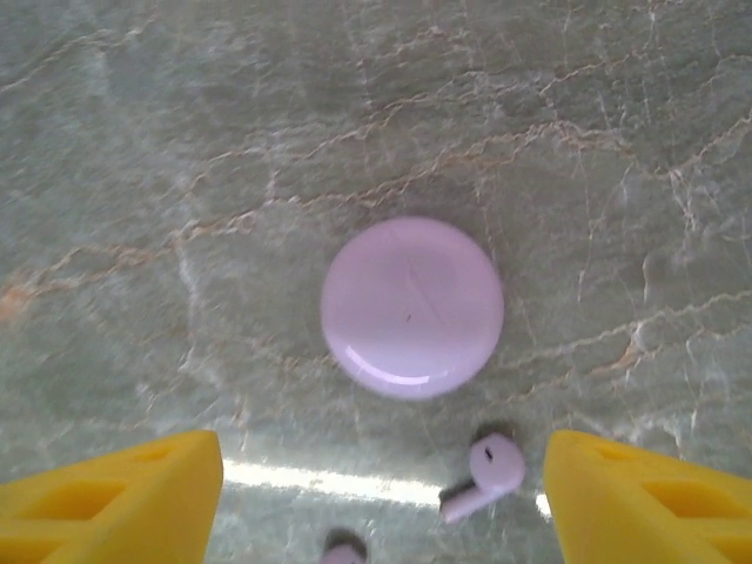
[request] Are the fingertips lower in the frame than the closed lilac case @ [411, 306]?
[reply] yes
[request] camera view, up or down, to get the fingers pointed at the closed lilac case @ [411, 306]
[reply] up
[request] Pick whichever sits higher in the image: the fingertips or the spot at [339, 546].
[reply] the fingertips
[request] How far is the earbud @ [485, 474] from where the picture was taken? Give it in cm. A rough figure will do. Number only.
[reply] 13
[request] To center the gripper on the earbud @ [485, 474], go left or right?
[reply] right
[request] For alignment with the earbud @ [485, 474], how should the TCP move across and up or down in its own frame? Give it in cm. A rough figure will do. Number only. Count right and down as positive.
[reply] [3, 4]
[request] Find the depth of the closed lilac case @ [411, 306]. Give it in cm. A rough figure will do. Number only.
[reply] 12
